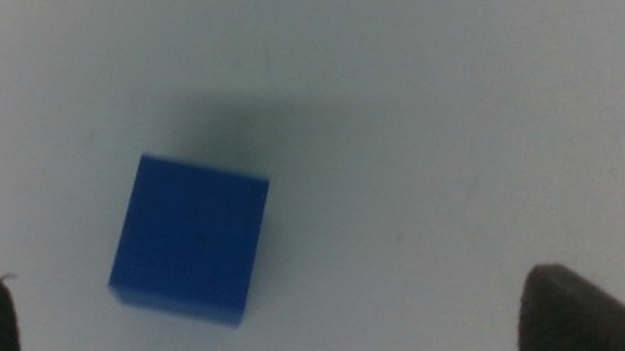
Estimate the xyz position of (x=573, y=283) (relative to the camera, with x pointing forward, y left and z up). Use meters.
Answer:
(0.111, -0.034, -0.014)

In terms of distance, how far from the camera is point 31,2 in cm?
37.0

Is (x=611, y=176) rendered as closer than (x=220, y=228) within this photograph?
No

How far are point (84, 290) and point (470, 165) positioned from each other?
175 mm

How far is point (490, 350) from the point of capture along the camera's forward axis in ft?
1.143

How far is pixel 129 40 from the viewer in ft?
1.214

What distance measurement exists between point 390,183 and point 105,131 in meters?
0.127

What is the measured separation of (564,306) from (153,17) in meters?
0.303

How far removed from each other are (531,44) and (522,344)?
0.292 m

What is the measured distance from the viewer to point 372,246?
35.5 centimetres

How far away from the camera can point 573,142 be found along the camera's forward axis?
37.8cm

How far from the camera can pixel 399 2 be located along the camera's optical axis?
1.281ft

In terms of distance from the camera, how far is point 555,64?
15.30 inches

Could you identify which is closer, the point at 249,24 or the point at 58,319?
the point at 58,319

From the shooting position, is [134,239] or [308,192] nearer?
[134,239]

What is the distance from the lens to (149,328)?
0.335m

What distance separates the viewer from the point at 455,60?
38.4 cm

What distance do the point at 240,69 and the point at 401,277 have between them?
11.7 cm

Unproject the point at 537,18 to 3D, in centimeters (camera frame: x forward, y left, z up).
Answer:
(39.5, -10.6, 7.5)

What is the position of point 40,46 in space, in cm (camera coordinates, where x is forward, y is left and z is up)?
(36.4, 12.4, 5.9)

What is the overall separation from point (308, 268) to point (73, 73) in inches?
5.39

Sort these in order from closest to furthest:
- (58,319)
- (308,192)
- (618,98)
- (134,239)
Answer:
(134,239)
(58,319)
(308,192)
(618,98)

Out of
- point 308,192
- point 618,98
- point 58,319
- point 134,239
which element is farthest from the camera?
point 618,98
